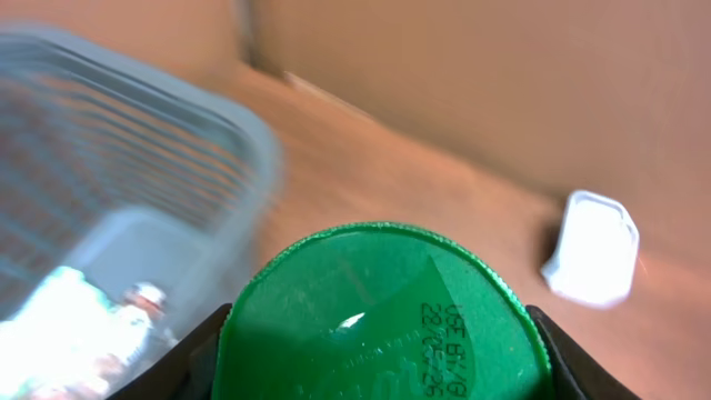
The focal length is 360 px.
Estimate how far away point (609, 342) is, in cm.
52.1
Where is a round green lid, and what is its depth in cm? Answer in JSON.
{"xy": [376, 317], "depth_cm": 7.1}
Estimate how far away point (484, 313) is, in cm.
7.0
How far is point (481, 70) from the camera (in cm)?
53.4
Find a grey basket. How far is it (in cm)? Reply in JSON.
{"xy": [139, 159], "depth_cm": 40.5}
